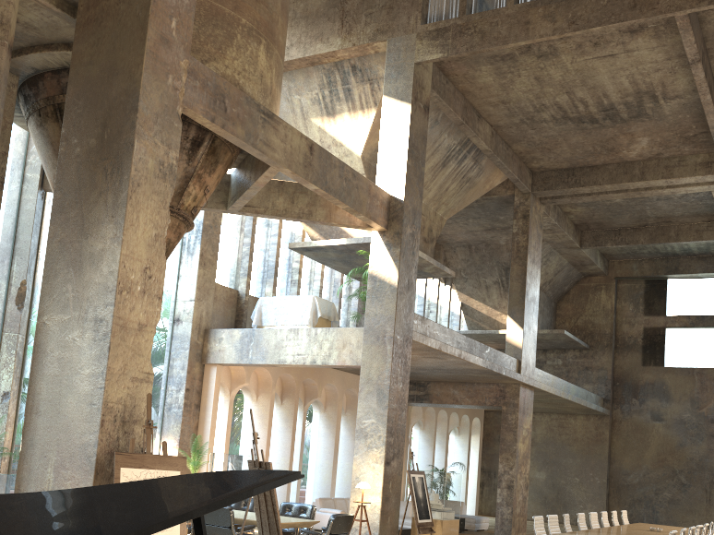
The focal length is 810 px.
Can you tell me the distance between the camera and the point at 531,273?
21.1m

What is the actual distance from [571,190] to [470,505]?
1272 cm

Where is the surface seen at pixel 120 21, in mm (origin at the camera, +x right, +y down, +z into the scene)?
(-2414, -2486, 8585)

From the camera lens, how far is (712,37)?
14572 mm

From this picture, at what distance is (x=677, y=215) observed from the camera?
935 inches

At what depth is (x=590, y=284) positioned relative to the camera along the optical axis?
95.8ft

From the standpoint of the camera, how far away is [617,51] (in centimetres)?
1527

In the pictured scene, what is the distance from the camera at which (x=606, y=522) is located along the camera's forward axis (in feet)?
51.1

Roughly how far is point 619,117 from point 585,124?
29.8 inches

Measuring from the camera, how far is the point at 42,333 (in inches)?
319

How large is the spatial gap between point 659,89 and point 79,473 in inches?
537

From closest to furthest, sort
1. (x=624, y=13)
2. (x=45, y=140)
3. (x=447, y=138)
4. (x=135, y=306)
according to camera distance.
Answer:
(x=135, y=306) < (x=45, y=140) < (x=624, y=13) < (x=447, y=138)

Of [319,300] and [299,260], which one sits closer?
[319,300]

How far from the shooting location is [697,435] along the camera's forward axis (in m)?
26.5

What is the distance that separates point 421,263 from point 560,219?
716cm

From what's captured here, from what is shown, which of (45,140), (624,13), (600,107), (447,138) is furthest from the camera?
(447,138)

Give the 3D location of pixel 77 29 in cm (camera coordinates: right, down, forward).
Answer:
(-297, -251, 892)

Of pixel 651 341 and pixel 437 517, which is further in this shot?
pixel 437 517

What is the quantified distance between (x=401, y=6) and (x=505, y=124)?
14.4 feet

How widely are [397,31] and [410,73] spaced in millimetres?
923

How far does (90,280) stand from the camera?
7936 millimetres

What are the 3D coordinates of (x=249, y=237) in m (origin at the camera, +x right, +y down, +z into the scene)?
(-2.36, -0.64, 17.96)

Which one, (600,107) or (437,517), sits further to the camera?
(437,517)
